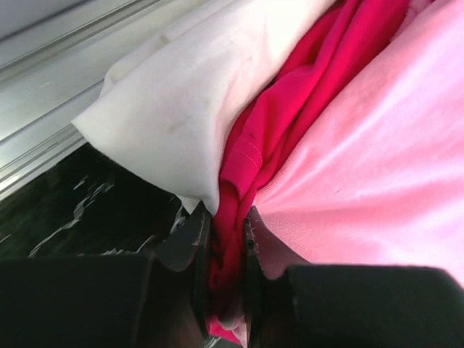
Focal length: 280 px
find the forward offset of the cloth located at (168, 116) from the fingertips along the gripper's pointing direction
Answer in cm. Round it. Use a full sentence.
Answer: The axial distance from the jaws to the cloth located at (168, 116) is 2 centimeters.
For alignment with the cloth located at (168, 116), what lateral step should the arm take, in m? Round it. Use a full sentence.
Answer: The lateral shift required before the jaws line up with the cloth located at (168, 116) is 0.03 meters left.
